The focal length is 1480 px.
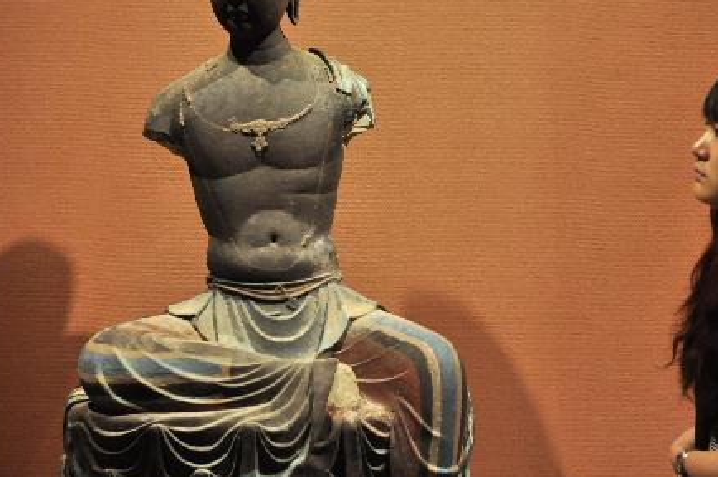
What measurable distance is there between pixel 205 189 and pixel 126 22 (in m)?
0.93

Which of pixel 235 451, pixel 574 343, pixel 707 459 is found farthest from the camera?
pixel 574 343

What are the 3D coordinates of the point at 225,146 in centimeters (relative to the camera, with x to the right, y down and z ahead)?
(-31, -22, 348)

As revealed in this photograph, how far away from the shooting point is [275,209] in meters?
3.47

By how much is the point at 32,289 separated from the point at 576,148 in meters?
1.61

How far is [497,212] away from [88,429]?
147cm

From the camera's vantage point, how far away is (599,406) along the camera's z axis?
421 cm

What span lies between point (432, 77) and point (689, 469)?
1.99 m

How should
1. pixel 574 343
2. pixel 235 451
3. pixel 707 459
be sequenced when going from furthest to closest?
pixel 574 343
pixel 235 451
pixel 707 459

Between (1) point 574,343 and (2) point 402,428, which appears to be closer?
(2) point 402,428

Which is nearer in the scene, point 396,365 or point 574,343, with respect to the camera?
point 396,365

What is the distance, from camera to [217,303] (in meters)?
3.47

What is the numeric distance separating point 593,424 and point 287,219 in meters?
1.25

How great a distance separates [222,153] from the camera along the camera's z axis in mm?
3480

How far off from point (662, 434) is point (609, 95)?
3.22ft

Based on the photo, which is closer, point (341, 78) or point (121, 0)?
point (341, 78)

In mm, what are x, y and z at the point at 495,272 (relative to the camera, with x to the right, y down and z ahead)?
(391, 97, 4231)

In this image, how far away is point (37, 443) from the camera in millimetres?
4285

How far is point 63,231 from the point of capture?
426 centimetres

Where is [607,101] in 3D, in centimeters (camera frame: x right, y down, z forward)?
(71, -39, 419)

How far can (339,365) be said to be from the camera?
10.9ft

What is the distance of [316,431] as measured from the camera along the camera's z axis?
3217 millimetres

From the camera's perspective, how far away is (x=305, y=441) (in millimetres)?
3222
